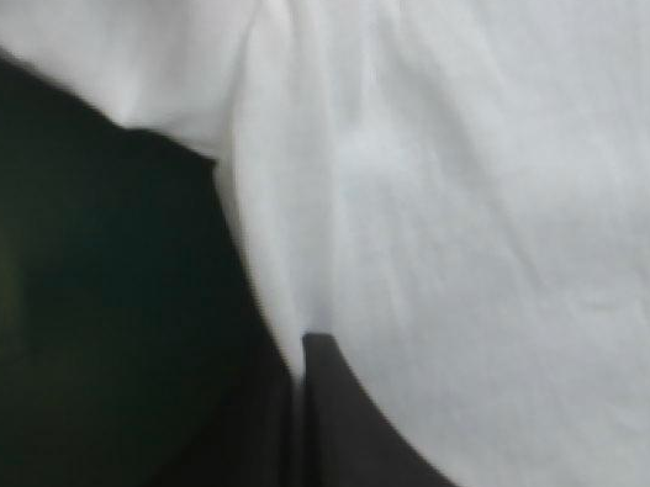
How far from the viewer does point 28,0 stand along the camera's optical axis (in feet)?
0.309

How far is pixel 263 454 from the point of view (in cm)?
7.7

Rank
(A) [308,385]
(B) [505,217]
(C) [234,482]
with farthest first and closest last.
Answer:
(B) [505,217] > (A) [308,385] > (C) [234,482]

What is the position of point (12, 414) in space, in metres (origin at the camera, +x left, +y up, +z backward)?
(0.059, -0.032, -0.115)

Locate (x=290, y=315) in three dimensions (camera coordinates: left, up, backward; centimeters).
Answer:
(0.7, -1.4, -11.8)

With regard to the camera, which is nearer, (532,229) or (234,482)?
(234,482)

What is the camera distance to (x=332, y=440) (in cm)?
8.1

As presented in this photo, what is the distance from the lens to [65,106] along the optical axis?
0.334 ft

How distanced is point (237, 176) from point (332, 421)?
1.82 inches

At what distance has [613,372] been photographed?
0.136m

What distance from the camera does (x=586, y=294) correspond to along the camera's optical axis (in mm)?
134

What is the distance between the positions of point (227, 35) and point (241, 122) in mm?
15

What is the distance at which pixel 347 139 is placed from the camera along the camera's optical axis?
0.116m

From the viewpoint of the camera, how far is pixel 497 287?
13.0 centimetres

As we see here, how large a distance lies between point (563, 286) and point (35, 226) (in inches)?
4.15

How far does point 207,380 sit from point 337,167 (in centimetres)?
4.8

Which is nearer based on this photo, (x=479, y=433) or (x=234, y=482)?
(x=234, y=482)

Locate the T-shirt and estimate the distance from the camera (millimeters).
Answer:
(473,199), 125 millimeters
